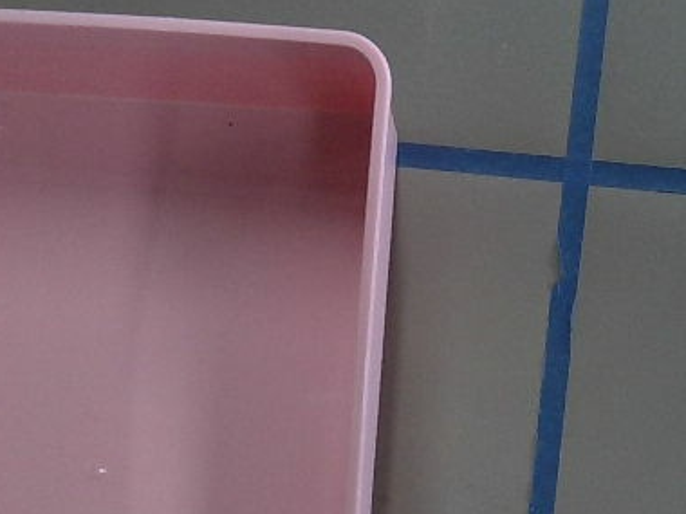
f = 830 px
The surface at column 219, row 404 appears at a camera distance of 35.4 cm.
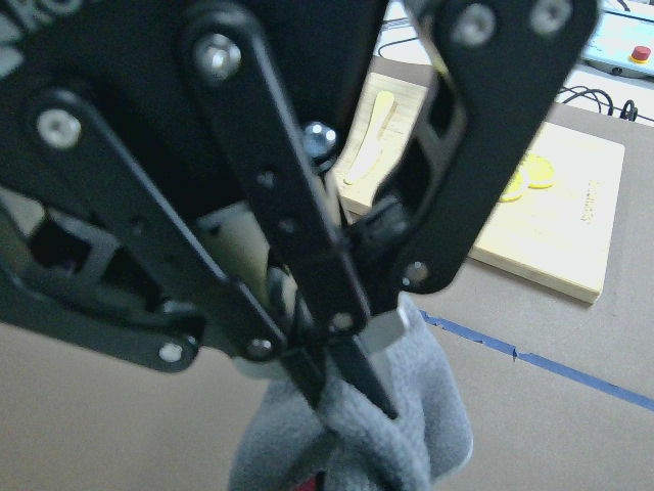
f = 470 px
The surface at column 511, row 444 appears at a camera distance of 34.7 cm.
